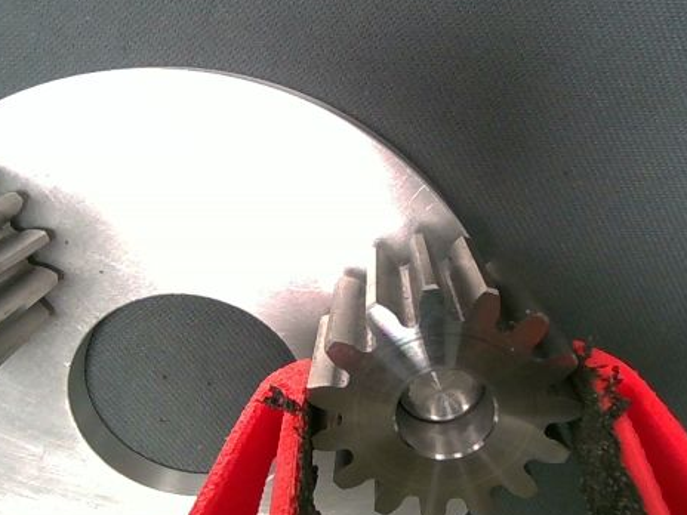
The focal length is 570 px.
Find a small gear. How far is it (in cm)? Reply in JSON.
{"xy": [437, 397], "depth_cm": 8.9}
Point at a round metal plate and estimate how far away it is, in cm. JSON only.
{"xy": [173, 181], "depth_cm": 10.7}
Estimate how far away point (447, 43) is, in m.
0.109
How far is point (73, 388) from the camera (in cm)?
12.1
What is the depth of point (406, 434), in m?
0.087
